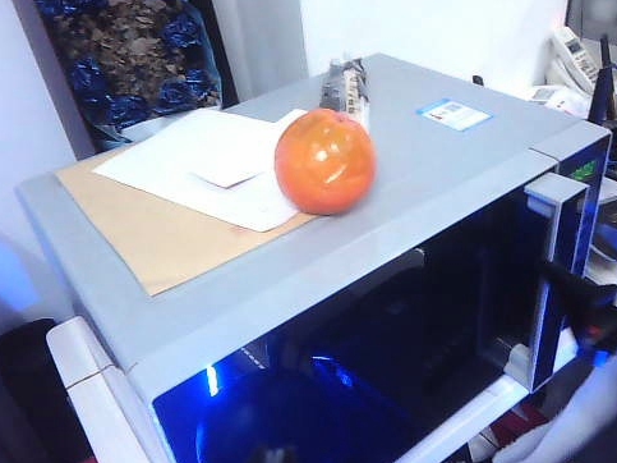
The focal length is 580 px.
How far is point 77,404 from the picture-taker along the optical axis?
2.273 ft

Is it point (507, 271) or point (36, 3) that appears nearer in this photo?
point (507, 271)

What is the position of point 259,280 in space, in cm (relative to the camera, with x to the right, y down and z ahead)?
(-3.3, 3.3, 39.6)

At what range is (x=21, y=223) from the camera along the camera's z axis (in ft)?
2.963

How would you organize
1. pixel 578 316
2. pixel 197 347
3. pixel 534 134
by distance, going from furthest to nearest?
1. pixel 534 134
2. pixel 578 316
3. pixel 197 347

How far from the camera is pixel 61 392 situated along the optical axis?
940 millimetres

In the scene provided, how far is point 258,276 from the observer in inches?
15.72

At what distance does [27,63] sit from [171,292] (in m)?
0.571

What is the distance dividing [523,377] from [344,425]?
0.622ft

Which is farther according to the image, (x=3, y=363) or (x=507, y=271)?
(x=3, y=363)

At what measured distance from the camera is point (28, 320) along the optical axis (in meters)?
0.985

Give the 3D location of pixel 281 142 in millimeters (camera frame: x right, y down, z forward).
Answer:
(-20, -66, 429)

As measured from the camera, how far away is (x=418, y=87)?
2.055 feet

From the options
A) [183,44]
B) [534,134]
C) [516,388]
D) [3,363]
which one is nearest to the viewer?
[534,134]

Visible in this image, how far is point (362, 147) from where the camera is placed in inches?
16.56

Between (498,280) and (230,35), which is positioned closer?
(498,280)

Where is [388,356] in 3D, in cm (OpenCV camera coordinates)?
(8.6, 13.3, 61.9)

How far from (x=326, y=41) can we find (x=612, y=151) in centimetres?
46.6

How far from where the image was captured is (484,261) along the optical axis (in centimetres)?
56.0

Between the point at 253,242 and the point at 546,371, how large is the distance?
1.141ft

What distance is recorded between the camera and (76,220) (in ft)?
1.580

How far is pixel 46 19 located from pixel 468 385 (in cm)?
63.4

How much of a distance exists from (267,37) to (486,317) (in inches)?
21.28
